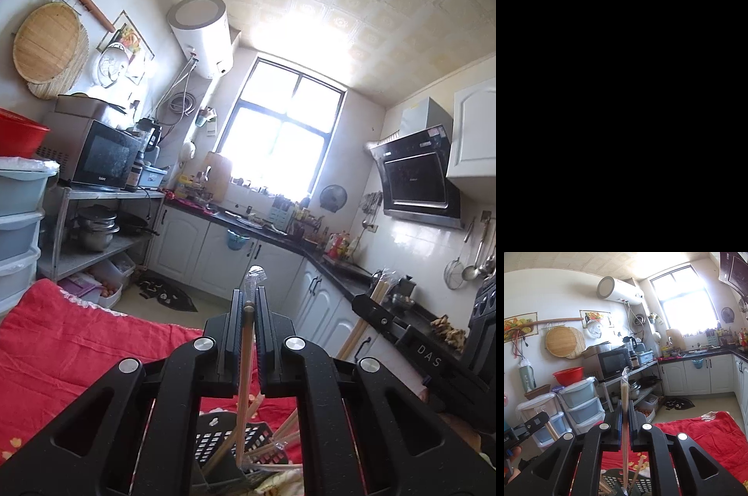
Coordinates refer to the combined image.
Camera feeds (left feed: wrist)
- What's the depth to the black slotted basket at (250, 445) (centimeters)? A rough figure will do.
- 26 cm
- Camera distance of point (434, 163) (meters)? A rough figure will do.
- 1.04 m
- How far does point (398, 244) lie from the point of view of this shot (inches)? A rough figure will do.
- 63 in
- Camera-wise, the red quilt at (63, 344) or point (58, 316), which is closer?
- The red quilt at (63, 344)
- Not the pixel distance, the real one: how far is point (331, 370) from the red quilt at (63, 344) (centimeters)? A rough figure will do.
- 51 cm
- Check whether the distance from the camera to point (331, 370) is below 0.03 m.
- No
